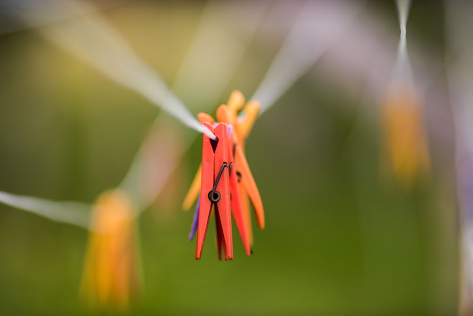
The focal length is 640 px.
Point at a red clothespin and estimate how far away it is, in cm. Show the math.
Pixel: (216, 190)
Opposite edges: (218, 124), (219, 257)
Size in the image = √((219 − 218)² + (257 − 124)²) = 133 px
Real size ≈ 6.5 cm
Distance from the camera = focal length × real size / size in the image = 640 × 6.5 / 133 = 31.3 cm
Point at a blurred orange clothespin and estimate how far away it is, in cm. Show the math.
Pixel: (111, 254)
Opposite edges: (109, 308), (114, 190)
Size in the image = √((114 − 109)² + (308 − 190)²) = 118 px
Real size ≈ 8.1 cm
Distance from the camera = focal length × real size / size in the image = 640 × 8.1 / 118 = 43.9 cm
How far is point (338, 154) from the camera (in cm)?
44.1
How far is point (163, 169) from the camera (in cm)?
44.8
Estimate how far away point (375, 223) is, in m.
0.440
